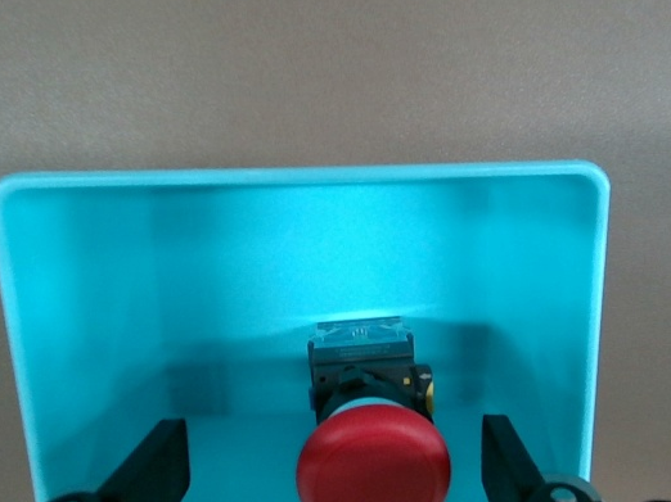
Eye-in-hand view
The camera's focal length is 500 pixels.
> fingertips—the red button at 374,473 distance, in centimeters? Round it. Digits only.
5
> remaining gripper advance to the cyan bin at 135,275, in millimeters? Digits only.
14
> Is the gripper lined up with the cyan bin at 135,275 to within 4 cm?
nope
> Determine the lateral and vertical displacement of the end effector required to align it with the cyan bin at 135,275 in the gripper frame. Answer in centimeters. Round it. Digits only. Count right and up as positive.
-7, 5
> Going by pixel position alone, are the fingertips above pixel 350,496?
yep
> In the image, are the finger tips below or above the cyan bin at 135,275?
below
